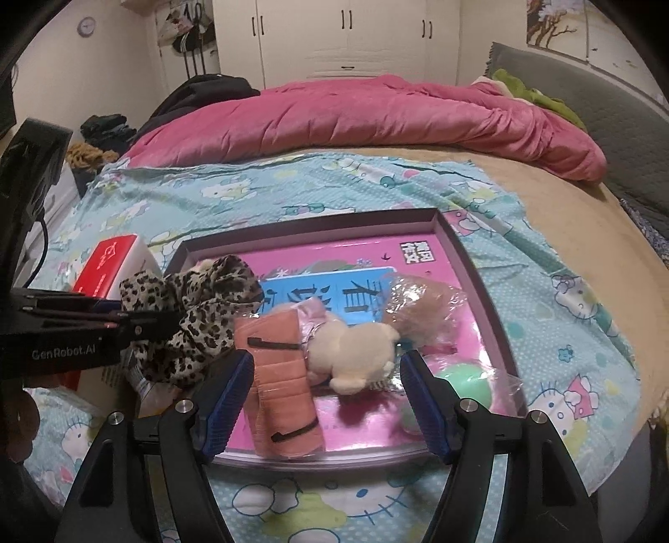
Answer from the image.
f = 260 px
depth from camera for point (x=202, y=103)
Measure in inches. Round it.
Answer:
Close to 29in.
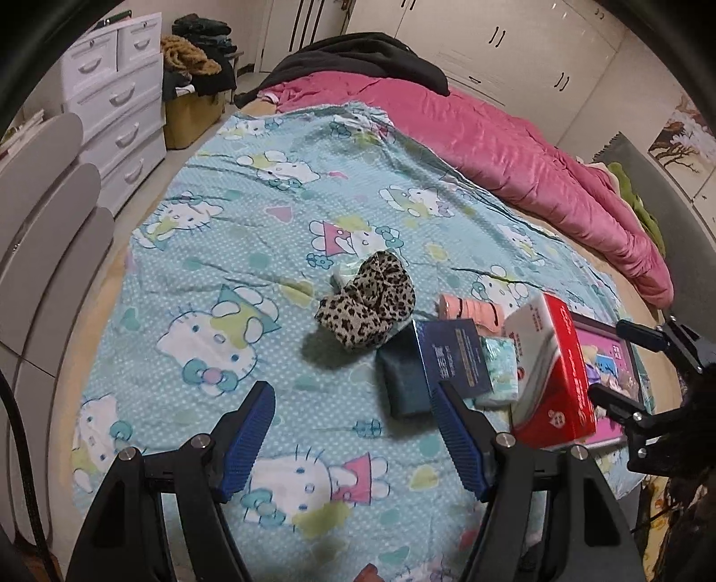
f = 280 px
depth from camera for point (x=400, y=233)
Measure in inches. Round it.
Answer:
Close to 14in.
